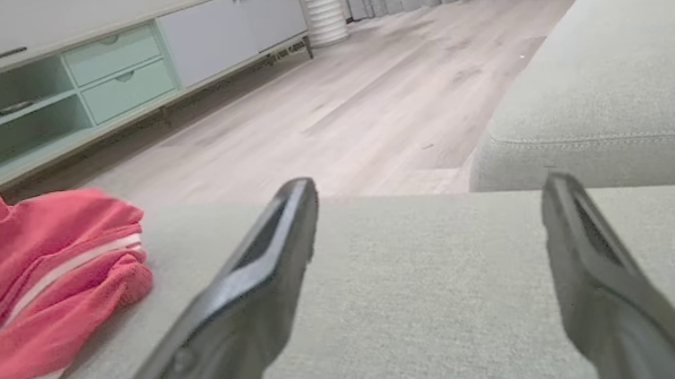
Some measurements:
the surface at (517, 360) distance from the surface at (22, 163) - 2.16 m
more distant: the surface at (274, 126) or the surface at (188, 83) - The surface at (188, 83)
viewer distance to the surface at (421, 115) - 1.80 m
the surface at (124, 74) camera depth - 2.31 m
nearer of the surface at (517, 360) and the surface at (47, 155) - The surface at (517, 360)
